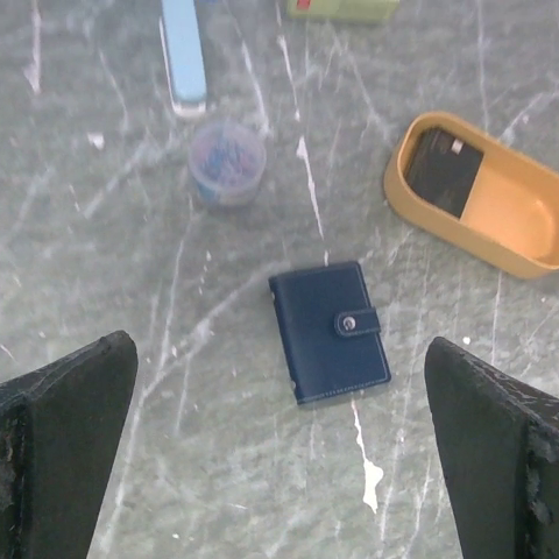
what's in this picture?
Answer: a dark blue wallet with a snap strap lies between two black gripper fingers on a grey marbled surface, with an orange tray holding a dark item, a small clear container, a light blue object and a greenish object around it.
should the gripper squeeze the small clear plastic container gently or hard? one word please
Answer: gently
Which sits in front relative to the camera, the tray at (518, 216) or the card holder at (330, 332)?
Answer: The card holder is closest.
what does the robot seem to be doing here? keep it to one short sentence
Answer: it looks like it's lining up to pick up the dark blue wallet.
